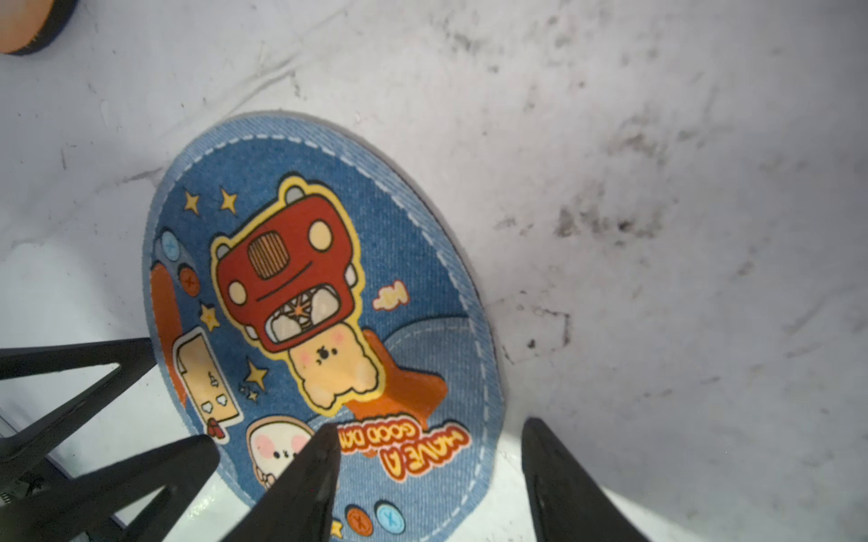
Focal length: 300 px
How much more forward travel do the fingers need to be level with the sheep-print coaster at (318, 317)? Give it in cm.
3.2 centimeters more.

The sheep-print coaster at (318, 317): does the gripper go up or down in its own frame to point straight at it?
The gripper should go up.

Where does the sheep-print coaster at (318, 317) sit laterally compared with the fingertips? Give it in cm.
Looks like 4.2 centimeters to the left.

